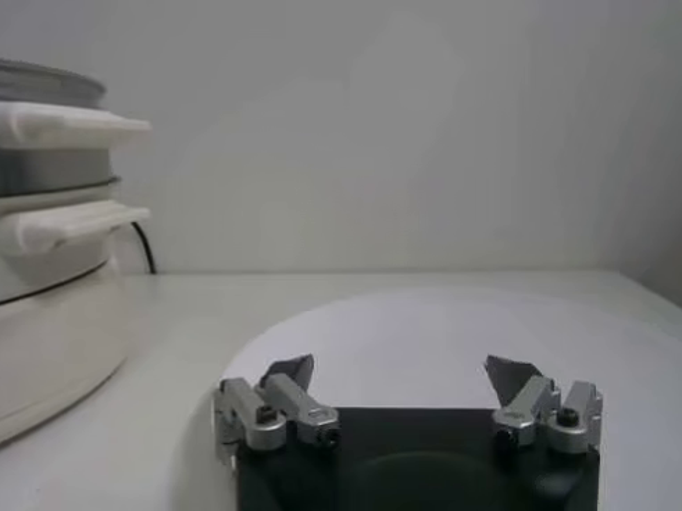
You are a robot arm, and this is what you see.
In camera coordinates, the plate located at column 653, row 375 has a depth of 29.6 centimeters.
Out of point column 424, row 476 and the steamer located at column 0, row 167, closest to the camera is point column 424, row 476.
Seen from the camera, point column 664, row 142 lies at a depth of 54.0 centimeters.
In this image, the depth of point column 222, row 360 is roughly 39.5 centimeters.
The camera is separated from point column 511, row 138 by 56.0 centimeters.
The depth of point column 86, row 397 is 34.7 centimeters.
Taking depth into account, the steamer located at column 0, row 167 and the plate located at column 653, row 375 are 42.5 centimeters apart.
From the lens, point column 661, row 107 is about 53.0 centimeters away.
